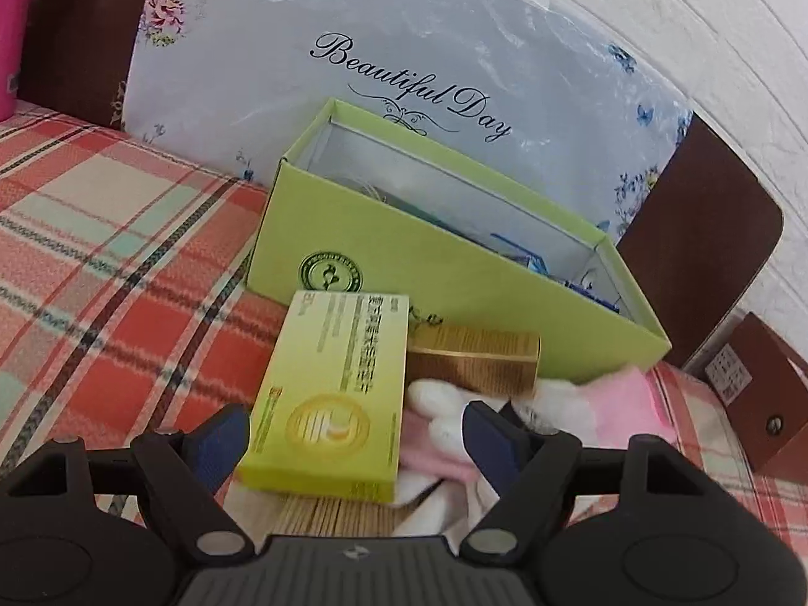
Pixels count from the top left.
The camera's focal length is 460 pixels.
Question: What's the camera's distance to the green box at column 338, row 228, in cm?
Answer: Maybe 24 cm.

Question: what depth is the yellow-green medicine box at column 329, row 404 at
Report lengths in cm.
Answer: Its depth is about 19 cm.

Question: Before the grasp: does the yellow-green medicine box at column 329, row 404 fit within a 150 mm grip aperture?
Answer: yes

